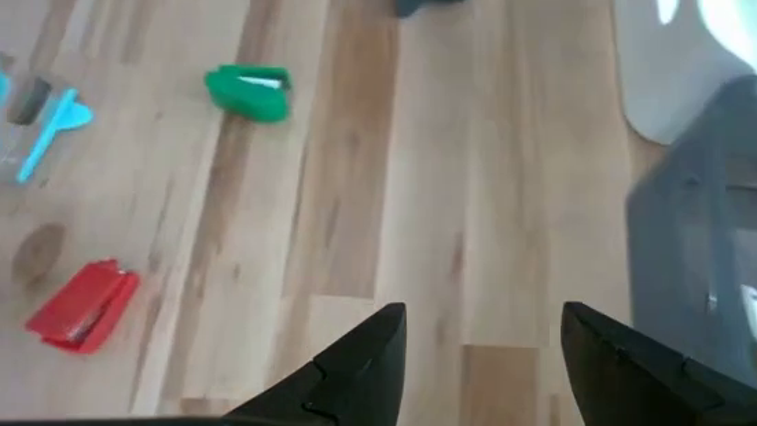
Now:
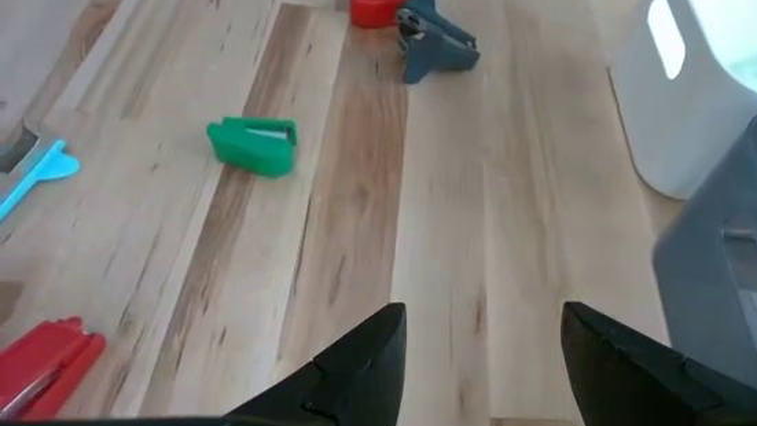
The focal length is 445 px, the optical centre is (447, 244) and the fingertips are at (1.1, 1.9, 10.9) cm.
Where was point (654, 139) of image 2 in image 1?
[642, 83]
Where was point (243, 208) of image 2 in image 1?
[245, 153]
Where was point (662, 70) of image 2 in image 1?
[656, 12]
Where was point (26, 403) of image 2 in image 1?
[85, 330]
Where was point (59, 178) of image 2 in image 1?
[76, 127]
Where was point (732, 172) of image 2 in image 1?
[697, 138]
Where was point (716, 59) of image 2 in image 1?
[702, 18]
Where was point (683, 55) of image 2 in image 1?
[675, 2]
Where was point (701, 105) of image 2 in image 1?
[686, 57]
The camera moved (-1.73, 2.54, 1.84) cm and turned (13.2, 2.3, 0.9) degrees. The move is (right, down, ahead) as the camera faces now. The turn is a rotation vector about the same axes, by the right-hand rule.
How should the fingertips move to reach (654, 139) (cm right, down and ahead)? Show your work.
In image 1: (642, 83)
Lens distortion: small
Corrected for the turn = (642, 83) rotated by (-13.2, -2.3, -0.9) degrees = (610, 191)
Parallax in y = 191 − 139 = 52 px
Pixels from centre = 191 − 244 = -53 px
Depth = (focal length × move down − pixels from centre × move ahead) ÷ parallax = (445 × 2.54 − (-53) × 1.84) ÷ 52 = (1130.3 − (-97.52)) ÷ 52 = 1227.82 ÷ 52 = 23.6 cm
Right of the camera = (x − centre x) × depth ÷ focal length = (654 − 447) × 23.6 ÷ 445 = 11.0 cm
Down from the camera = (y − centre y) × depth ÷ focal length = (139 − 244) × 23.6 ÷ 445 = -5.6 cm
Offset = (right, down, depth) − fingertips = (11.0, -5.6, 23.6) − (1.1, 1.9, 10.9) = (9.9, -7.5, 12.7) cm
Between the fingers? no
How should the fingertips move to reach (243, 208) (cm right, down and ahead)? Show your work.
In image 1: (245, 153)
Lens distortion: small
Corrected for the turn = (245, 153) rotated by (-13.2, -2.3, -0.9) degrees = (227, 259)
Parallax in y = 259 − 208 = 51 px
Pixels from centre = 259 − 244 = 15 px
Depth = (focal length × move down − pixels from centre × move ahead) ÷ parallax = (445 × 2.54 − 15 × 1.84) ÷ 51 = (1130.3 − 27.6) ÷ 51 = 1102.7 ÷ 51 = 21.6 cm
Right of the camera = (x − centre x) × depth ÷ focal length = (243 − 447) × 21.6 ÷ 445 = -9.9 cm
Down from the camera = (y − centre y) × depth ÷ focal length = (208 − 244) × 21.6 ÷ 445 = -1.7 cm
Offset = (right, down, depth) − fingertips = (-9.9, -1.7, 21.6) − (1.1, 1.9, 10.9) = (-11.0, -3.6, 10.7) cm
Between the fingers? no
